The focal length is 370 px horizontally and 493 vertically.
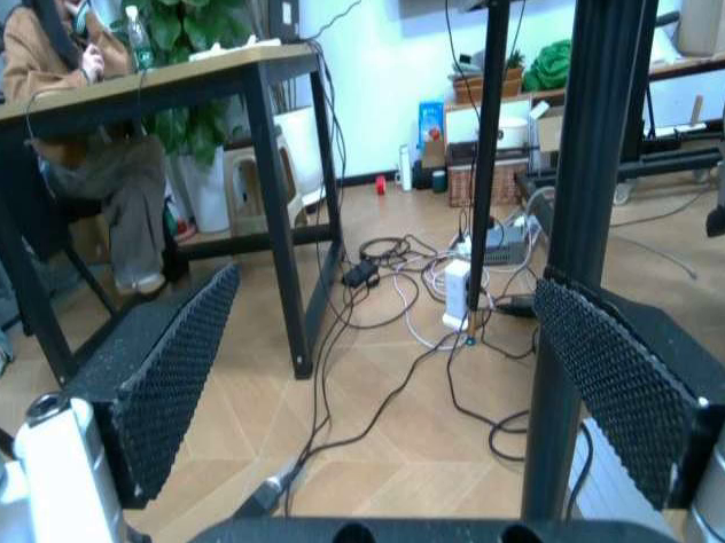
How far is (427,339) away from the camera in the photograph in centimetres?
124.2

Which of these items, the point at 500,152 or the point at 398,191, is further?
the point at 398,191

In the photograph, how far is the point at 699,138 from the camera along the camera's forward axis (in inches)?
76.25

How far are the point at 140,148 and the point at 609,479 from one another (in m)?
1.74

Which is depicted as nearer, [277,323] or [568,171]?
[568,171]

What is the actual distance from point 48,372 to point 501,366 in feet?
5.56

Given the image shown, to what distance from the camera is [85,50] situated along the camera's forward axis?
1494 millimetres

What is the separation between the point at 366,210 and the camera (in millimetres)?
2348

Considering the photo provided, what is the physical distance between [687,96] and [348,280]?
2.08 metres

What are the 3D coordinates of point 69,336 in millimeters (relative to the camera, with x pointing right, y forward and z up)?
(-1344, 1675, -223)

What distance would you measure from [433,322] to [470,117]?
129.4cm

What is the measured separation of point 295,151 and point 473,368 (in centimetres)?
156.7

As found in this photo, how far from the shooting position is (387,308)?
1422 millimetres

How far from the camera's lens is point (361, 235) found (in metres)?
2.04

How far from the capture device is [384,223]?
6.942ft

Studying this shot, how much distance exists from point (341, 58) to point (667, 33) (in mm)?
1906

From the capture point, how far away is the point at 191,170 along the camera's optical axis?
2.40m

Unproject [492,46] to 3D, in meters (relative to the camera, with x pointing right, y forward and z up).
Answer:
(0.296, 0.841, 0.384)

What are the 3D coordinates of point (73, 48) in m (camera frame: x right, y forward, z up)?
(-1.141, 1.446, 0.661)

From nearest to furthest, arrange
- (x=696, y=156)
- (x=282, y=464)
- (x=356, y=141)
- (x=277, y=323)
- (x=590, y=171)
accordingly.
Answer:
(x=590, y=171)
(x=282, y=464)
(x=277, y=323)
(x=696, y=156)
(x=356, y=141)

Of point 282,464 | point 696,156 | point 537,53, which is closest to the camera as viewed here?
point 282,464

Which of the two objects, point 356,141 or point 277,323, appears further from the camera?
point 356,141

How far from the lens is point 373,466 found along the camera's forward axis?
35.39 inches
